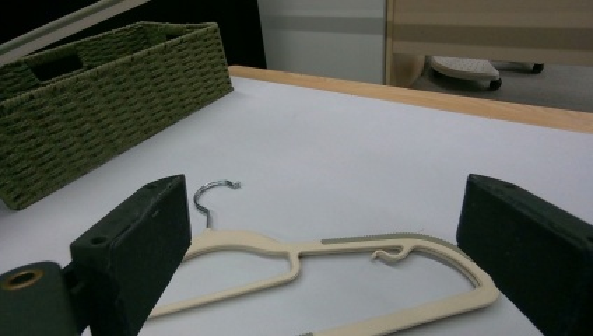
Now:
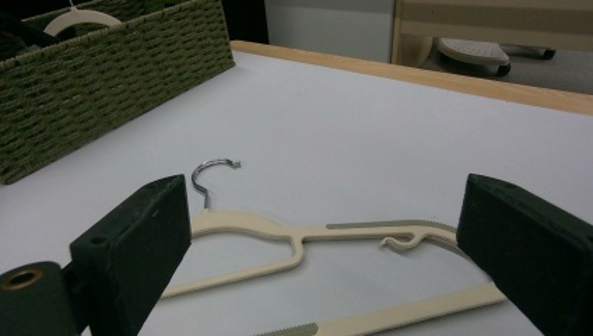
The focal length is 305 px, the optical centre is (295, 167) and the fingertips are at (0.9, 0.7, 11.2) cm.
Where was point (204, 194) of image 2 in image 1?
[206, 214]
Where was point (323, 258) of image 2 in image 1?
[319, 271]
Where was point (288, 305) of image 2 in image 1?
[286, 317]
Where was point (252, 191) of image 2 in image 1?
[251, 210]
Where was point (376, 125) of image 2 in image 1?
[368, 144]
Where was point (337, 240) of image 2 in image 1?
[332, 254]
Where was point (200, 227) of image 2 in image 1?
[202, 245]
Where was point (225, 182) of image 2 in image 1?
[226, 202]
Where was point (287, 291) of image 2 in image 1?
[285, 304]
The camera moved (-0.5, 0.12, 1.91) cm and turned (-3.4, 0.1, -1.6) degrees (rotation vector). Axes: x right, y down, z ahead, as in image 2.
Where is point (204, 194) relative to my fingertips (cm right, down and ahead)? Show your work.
In image 1: (206, 214)
Lens distortion: small
Corrected for the turn = (206, 214) rotated by (3.4, -0.1, 1.6) degrees = (205, 193)
Shift in x = 205 - 204 = 1 px, too small to triangulate
Depth: about 30.1 cm
Right of the camera = (x - centre x) * depth / focal length = (204 - 295) * 30.1 / 305 = -9.0 cm
Down from the camera = (y - centre y) * depth / focal length = (194 - 167) * 30.1 / 305 = 2.7 cm
Offset = (right, down, depth) - fingertips = (-9.0, 2.7, 30.1) - (0.9, 0.7, 11.2) = (-9.9, 2.0, 18.9) cm
Is that point where the fingertips would close? no
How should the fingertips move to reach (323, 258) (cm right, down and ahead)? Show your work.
In image 1: (319, 271)
Lens distortion: small
Corrected for the turn = (319, 271) rotated by (3.4, -0.1, 1.6) degrees = (315, 252)
Shift in x = 315 - 323 = -8 px, too small to triangulate
Depth: about 23.1 cm
Right of the camera = (x - centre x) * depth / focal length = (323 - 295) * 23.1 / 305 = 2.1 cm
Down from the camera = (y - centre y) * depth / focal length = (258 - 167) * 23.1 / 305 = 6.9 cm
Offset = (right, down, depth) - fingertips = (2.1, 6.9, 23.1) - (0.9, 0.7, 11.2) = (1.2, 6.2, 11.9) cm
Is that point where the fingertips would close? no
